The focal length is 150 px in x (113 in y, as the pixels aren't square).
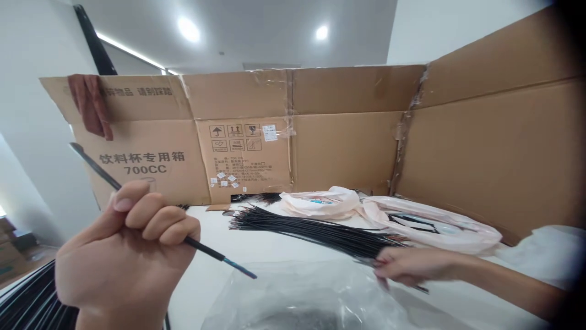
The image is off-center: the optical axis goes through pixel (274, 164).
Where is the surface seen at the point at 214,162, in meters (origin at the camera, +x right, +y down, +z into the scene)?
(-0.263, -0.014, 0.632)

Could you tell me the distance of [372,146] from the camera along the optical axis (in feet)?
2.167

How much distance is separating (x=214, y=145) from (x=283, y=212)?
46.3 cm

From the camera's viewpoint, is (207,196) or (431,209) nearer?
(431,209)

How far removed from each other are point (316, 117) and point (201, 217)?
705 mm

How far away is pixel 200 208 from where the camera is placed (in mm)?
644

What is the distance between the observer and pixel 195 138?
608 mm

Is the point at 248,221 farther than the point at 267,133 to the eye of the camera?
No

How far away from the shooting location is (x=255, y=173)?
0.651 metres

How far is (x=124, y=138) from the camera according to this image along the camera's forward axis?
0.583 metres

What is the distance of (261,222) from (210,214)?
237 mm

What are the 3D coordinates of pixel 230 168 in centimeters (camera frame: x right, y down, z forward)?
(-19.7, 2.2, 64.4)

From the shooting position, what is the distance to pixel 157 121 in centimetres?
57.1

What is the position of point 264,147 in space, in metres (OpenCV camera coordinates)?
(-0.043, -0.100, 0.614)

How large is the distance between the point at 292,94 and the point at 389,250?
63.9 centimetres

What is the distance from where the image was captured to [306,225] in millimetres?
462

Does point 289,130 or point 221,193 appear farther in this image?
point 221,193

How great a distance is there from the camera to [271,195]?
749 mm

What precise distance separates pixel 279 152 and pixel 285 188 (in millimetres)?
224

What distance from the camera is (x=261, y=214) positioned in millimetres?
543

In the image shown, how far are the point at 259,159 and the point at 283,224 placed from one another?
34.4cm
